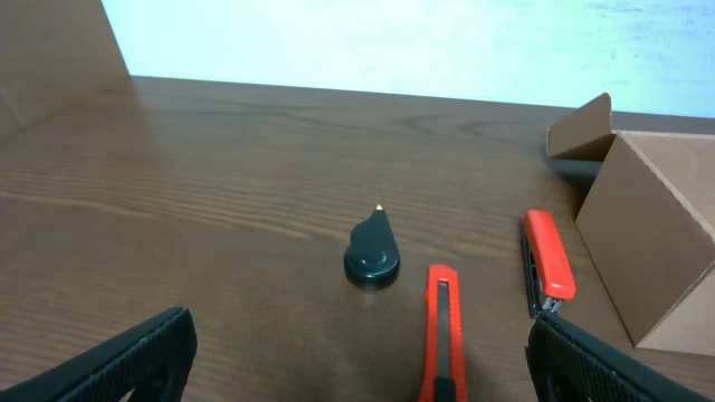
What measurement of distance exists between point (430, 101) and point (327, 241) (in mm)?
349

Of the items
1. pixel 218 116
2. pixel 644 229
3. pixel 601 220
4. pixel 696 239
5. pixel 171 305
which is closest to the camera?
pixel 696 239

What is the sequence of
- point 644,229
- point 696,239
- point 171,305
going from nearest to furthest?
point 696,239 < point 644,229 < point 171,305

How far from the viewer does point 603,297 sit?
289 mm

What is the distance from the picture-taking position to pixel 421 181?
1.346ft

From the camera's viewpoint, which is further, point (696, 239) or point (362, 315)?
point (362, 315)

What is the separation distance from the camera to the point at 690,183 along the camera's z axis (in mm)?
315

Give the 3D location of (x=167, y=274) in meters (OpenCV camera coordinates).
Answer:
(-0.164, 0.061, 0.307)

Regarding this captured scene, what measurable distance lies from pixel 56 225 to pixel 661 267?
1.679 feet

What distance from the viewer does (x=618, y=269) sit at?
281 millimetres

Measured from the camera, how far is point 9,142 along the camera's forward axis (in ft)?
1.580

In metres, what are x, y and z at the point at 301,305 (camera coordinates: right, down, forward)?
(-0.046, 0.081, 0.283)

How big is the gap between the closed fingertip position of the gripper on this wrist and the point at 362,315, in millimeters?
188

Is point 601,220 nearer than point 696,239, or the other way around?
point 696,239

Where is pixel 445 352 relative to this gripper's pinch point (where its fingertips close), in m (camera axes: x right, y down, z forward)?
(0.059, 0.069, 0.151)

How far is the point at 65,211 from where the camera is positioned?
370mm

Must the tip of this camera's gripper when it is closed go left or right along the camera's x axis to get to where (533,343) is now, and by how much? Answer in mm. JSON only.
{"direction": "right", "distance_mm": 46}

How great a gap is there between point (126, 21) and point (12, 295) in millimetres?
519

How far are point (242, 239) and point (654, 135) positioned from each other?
14.26 inches

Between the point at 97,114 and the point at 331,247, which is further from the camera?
the point at 97,114

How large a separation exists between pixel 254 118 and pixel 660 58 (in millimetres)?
586

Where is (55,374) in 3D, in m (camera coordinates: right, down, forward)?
(-0.051, 0.029, 0.061)

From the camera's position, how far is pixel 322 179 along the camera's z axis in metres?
0.414

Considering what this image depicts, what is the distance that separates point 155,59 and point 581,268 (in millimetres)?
727

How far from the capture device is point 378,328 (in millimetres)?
268

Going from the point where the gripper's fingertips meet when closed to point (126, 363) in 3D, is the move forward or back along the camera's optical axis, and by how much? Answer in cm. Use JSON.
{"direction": "back", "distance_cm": 2.5}

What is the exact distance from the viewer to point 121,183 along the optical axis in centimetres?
40.8
